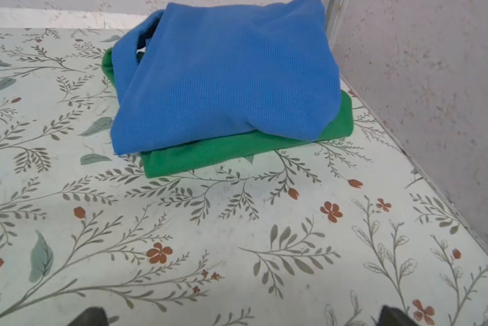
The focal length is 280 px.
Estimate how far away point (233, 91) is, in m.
0.20
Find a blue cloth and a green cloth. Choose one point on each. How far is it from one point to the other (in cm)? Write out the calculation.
Blue cloth: pixel (237, 68), depth ≈ 20.9 cm
Green cloth: pixel (189, 156), depth ≈ 22.5 cm
Difference in the image plane ≈ 7.1 cm
Depth difference = 22.5 - 20.9 = 1.6 cm
Total distance = √(difference in the image plane² + depth difference²) = √(7.1² + 1.6²) = 7.3 cm
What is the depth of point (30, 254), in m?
0.17
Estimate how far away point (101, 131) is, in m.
0.25
